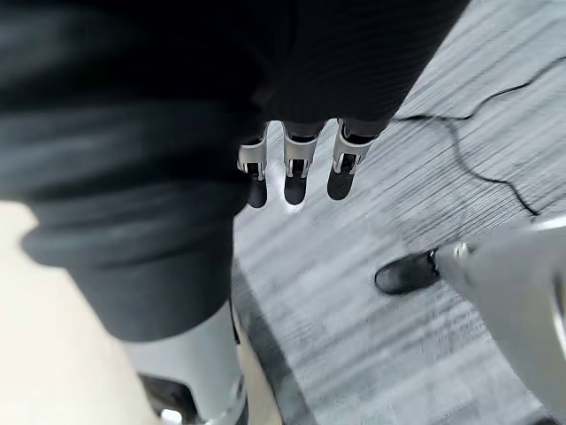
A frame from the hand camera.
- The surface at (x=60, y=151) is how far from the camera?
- about 4.3 centimeters
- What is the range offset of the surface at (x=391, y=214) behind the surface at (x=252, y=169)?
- about 41.3 centimeters
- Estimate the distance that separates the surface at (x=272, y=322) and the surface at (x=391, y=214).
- about 35.5 centimeters
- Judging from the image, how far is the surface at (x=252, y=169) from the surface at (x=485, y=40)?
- about 69.9 centimeters
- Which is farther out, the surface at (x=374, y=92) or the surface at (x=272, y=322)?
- the surface at (x=272, y=322)
